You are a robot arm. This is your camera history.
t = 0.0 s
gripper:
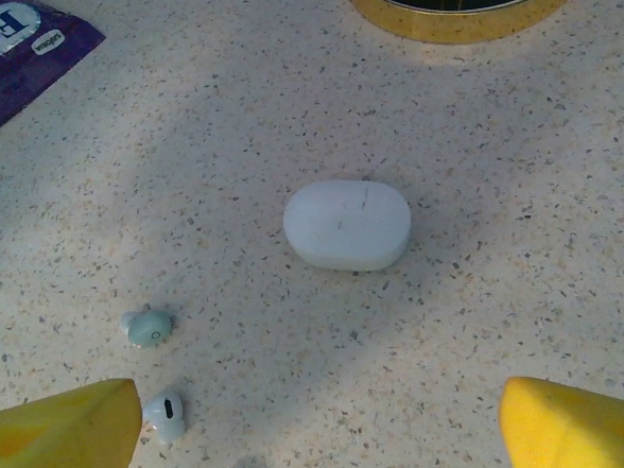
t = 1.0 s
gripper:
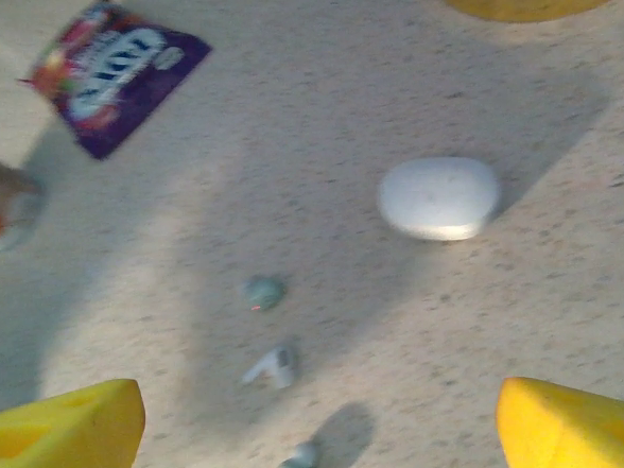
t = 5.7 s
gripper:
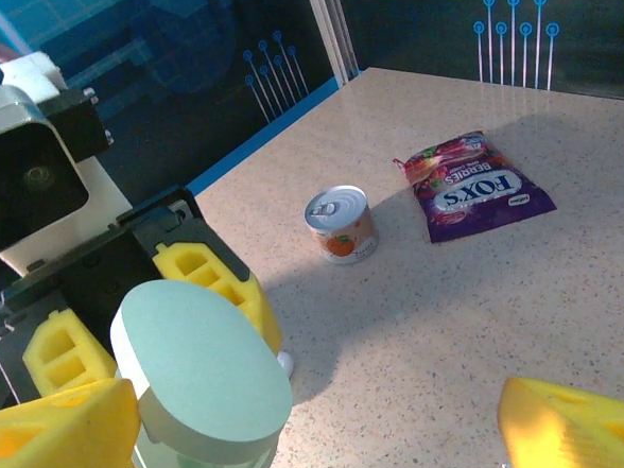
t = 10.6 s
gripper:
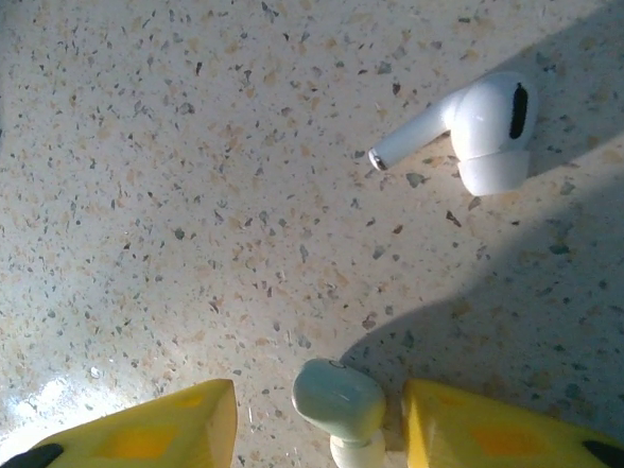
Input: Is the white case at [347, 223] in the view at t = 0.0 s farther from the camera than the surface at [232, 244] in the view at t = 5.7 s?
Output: No.
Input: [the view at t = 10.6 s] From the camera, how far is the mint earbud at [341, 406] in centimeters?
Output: 8.9
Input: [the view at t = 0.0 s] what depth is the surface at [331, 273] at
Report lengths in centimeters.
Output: 20.8
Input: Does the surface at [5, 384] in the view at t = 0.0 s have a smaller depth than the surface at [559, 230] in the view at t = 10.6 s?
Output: No.
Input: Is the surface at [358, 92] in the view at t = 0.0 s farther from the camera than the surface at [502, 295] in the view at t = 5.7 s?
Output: No.
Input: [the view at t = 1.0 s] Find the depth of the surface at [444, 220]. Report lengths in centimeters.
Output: 20.3
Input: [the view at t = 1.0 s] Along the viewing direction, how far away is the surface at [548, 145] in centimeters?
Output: 22.4
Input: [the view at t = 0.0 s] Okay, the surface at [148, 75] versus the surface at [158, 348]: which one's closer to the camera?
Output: surface at [158, 348]
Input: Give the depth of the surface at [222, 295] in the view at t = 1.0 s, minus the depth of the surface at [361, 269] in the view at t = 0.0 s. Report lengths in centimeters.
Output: 6.5
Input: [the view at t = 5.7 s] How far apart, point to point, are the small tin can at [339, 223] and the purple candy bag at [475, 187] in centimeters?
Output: 16.0
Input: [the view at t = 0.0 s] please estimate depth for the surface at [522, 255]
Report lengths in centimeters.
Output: 19.5
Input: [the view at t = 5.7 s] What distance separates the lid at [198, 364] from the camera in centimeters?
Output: 10.4
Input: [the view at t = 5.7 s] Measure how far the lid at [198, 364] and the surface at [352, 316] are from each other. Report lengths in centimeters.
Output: 34.8
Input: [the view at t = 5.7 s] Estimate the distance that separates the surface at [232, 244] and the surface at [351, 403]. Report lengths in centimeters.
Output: 30.8
